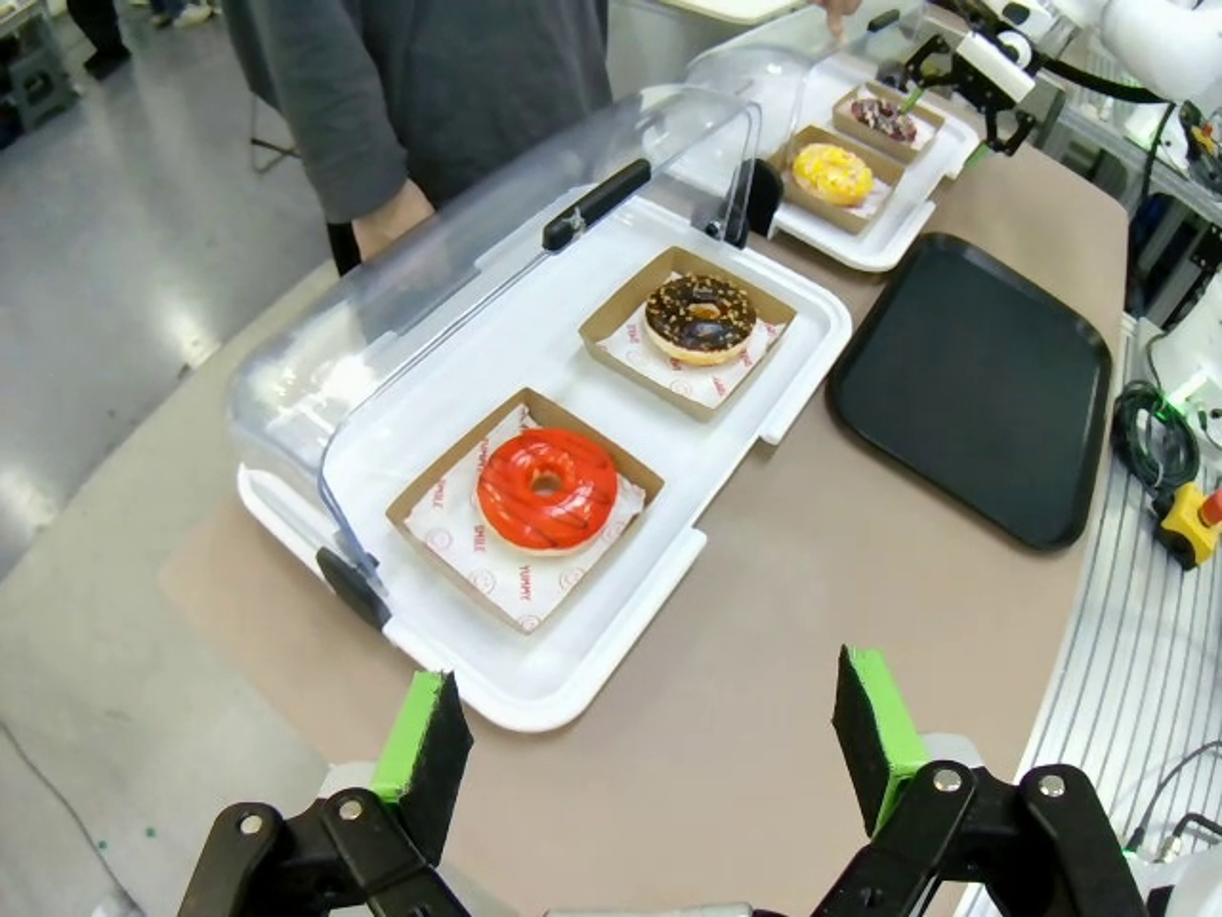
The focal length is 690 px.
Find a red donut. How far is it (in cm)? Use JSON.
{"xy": [548, 486], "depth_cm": 46.6}
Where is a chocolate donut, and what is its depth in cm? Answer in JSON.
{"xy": [697, 316], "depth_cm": 56.3}
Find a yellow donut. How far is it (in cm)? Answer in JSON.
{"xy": [833, 172], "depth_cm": 69.3}
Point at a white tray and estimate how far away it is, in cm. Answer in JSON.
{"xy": [537, 679], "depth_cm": 41.8}
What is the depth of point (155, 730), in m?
1.106
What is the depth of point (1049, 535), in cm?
51.0
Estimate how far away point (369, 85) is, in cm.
52.5
